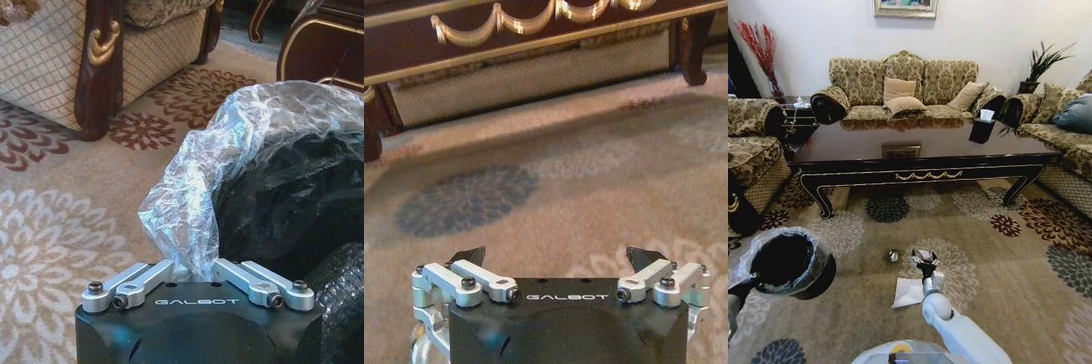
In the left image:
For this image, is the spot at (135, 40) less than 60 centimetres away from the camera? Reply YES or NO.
NO
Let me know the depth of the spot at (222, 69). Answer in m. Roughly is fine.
1.49 metres
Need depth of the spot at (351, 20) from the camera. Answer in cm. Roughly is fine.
58 centimetres
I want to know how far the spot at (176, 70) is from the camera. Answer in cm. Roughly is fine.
125 centimetres
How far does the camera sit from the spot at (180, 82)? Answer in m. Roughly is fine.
1.31 metres
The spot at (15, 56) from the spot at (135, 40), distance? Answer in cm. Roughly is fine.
32 centimetres
